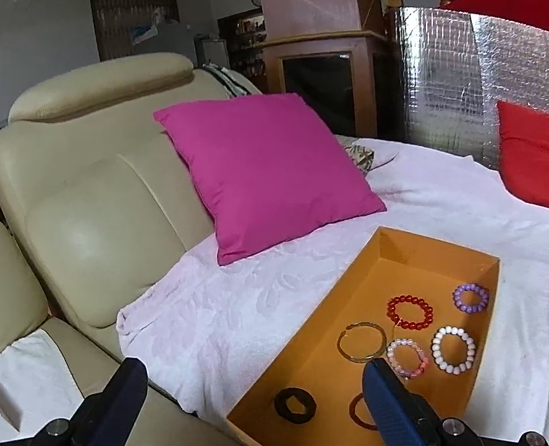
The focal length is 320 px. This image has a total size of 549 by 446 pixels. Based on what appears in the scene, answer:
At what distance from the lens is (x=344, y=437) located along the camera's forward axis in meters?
0.262

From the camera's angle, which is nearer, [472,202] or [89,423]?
[89,423]

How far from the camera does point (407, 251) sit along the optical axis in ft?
1.551

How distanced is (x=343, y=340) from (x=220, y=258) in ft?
0.945

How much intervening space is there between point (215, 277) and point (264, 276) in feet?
0.291

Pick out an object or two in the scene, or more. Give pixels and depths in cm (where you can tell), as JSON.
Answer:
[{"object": "magenta cushion", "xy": [268, 170], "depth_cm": 60.1}, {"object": "red bead bracelet", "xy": [409, 311]}, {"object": "silver foil panel", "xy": [512, 76]}, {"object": "cream leather sofa", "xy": [86, 211], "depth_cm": 52.1}, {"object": "orange tray", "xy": [294, 367], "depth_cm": 34.0}, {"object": "gold bangle", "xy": [362, 342]}]

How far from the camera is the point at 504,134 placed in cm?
88.0

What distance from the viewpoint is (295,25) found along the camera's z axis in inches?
40.24

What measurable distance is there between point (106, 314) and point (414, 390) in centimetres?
51.2

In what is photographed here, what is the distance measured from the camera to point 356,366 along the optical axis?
0.339m

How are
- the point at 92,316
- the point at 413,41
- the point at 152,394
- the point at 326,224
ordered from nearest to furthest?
the point at 152,394, the point at 92,316, the point at 326,224, the point at 413,41

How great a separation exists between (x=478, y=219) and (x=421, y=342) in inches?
17.10

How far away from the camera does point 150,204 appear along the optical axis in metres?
0.581

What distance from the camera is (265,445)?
0.267 m

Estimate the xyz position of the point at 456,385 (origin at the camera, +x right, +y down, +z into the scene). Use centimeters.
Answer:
(21.3, 17.3, 28.4)

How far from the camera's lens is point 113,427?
0.070 m

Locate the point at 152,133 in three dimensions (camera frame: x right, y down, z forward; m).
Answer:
(-0.284, -0.222, 0.704)

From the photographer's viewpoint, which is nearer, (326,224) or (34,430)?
(34,430)
